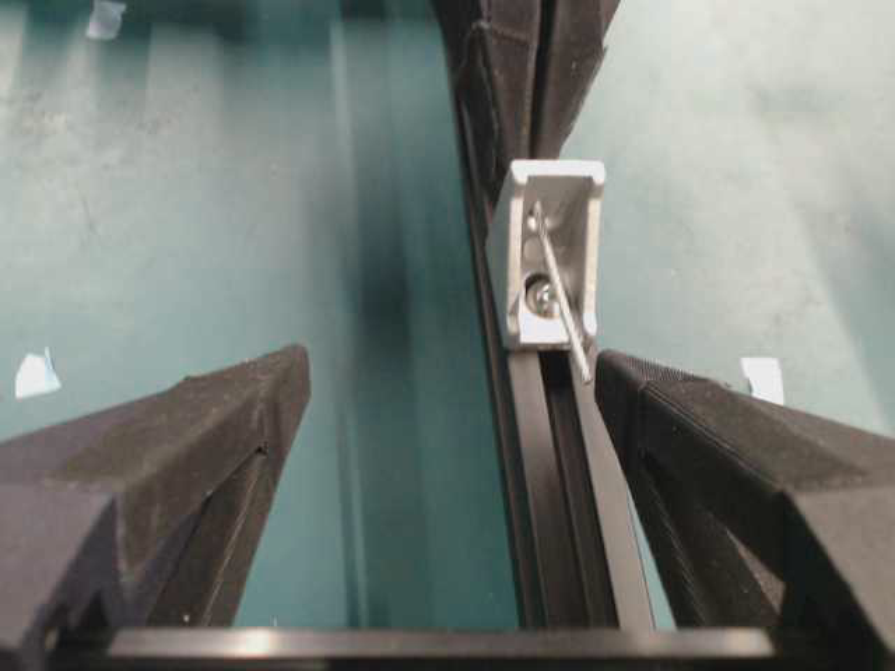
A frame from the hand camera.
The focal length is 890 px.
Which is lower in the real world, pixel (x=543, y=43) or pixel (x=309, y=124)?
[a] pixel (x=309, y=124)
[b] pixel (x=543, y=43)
a
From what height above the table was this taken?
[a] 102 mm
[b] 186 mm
b
